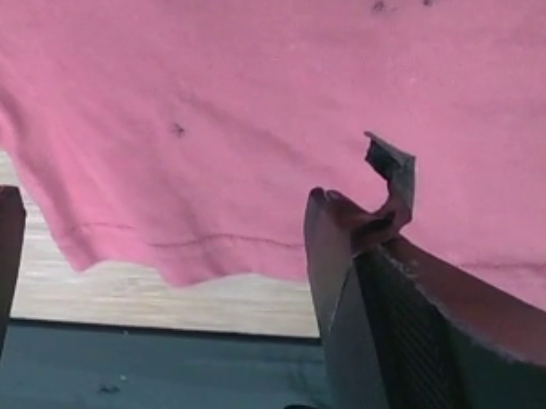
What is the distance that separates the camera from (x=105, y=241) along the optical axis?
29.0 centimetres

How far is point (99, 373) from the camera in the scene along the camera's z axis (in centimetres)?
36.2

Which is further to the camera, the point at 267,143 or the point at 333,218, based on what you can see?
the point at 267,143

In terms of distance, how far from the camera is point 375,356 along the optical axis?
0.349 ft

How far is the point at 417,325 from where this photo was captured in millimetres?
89

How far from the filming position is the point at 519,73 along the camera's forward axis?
200mm

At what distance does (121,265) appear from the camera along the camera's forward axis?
0.983 feet

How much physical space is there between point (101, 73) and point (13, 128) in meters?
0.05

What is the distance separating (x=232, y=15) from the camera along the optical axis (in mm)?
202

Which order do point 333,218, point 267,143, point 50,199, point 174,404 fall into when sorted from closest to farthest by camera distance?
1. point 333,218
2. point 267,143
3. point 50,199
4. point 174,404

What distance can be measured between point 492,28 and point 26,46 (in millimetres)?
142

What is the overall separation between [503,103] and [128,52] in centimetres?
11.1

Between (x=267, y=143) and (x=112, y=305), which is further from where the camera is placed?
(x=112, y=305)

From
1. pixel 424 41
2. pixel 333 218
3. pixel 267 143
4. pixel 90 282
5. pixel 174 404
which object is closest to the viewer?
pixel 333 218

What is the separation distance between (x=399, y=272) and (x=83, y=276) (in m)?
0.23

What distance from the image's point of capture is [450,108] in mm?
212

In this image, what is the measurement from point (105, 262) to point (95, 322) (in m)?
0.05

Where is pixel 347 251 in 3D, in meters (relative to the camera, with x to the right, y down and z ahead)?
(0.012, 0.007, 0.122)

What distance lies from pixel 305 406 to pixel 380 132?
0.524 ft

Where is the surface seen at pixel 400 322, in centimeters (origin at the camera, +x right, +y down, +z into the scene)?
(1.6, 1.4, 9.5)

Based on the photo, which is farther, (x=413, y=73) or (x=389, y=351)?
(x=413, y=73)

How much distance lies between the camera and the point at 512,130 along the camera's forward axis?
0.701ft

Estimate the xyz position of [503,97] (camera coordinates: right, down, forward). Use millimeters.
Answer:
(63, -30, 207)
